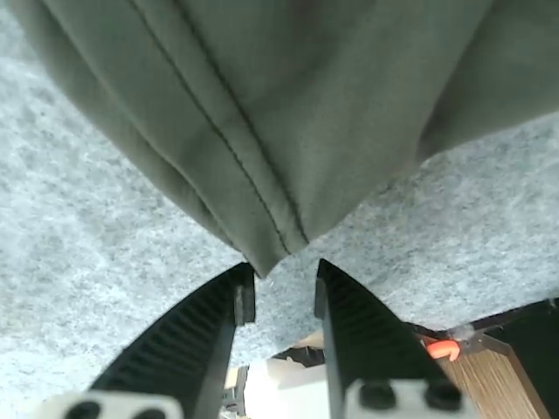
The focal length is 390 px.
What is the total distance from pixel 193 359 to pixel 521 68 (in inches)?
3.99

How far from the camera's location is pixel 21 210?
4.53 inches

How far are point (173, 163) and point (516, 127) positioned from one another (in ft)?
0.33

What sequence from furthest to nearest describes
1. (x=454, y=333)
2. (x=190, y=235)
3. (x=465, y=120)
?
(x=454, y=333), (x=190, y=235), (x=465, y=120)

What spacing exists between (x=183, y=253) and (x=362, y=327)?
2.69 inches

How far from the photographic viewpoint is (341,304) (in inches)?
4.23

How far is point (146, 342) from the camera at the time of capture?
0.301ft

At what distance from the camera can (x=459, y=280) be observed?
18.1cm

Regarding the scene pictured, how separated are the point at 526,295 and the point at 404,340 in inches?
5.76

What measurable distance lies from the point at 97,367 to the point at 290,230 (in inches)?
5.39

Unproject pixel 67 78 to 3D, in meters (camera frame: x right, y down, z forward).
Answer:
(-0.045, -0.028, 0.084)

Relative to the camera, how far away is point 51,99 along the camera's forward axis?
92 millimetres

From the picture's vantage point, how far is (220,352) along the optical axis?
98mm

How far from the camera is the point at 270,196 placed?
0.11 meters

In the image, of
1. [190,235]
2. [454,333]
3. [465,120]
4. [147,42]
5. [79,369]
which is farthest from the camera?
[454,333]

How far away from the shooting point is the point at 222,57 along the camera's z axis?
0.08 m

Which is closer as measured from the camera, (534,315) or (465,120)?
(465,120)

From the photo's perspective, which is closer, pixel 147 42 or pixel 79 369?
pixel 147 42

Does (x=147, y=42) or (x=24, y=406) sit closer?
(x=147, y=42)

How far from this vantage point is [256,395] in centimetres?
21.6

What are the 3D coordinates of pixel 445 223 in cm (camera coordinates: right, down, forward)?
(6.2, 0.5, 14.8)

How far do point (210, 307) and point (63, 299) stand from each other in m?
0.08

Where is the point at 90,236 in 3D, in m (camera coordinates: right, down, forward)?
(-0.060, 0.008, 0.126)
